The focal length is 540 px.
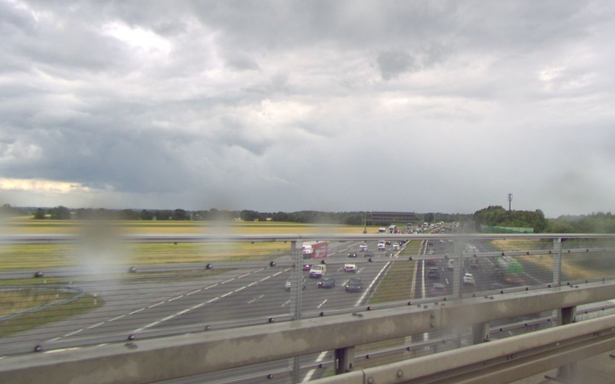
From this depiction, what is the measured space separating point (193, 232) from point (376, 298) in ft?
172

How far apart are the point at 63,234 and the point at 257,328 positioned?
1619 inches

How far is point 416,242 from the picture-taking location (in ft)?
16.0

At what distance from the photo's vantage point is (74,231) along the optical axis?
3152mm

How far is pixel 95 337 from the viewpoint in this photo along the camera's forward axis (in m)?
38.5

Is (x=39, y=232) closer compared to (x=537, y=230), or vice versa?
(x=39, y=232)

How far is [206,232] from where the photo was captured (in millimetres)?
3640

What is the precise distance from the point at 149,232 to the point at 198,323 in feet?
140

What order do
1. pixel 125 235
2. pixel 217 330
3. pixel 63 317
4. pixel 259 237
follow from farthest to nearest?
1. pixel 63 317
2. pixel 217 330
3. pixel 259 237
4. pixel 125 235

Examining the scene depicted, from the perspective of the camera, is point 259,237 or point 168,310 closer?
point 259,237

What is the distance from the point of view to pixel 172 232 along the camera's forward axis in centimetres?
350

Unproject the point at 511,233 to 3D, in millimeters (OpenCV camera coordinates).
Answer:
(2260, 438, 5753)

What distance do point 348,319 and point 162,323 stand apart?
626 inches

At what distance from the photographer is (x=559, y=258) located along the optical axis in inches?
252

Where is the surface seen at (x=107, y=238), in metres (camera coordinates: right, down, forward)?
(-1.19, 0.27, 3.29)

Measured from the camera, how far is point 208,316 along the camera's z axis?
46953 millimetres

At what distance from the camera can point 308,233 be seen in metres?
4.13

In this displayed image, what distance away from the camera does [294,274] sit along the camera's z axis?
3.97 metres

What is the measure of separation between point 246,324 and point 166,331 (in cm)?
646

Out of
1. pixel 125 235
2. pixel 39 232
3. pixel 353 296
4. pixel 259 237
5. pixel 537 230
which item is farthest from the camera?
pixel 353 296

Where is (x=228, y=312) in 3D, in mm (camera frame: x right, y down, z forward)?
(-7134, 10574, 49102)

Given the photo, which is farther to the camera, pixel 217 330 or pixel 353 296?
pixel 353 296

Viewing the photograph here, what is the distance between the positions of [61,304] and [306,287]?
54068 millimetres
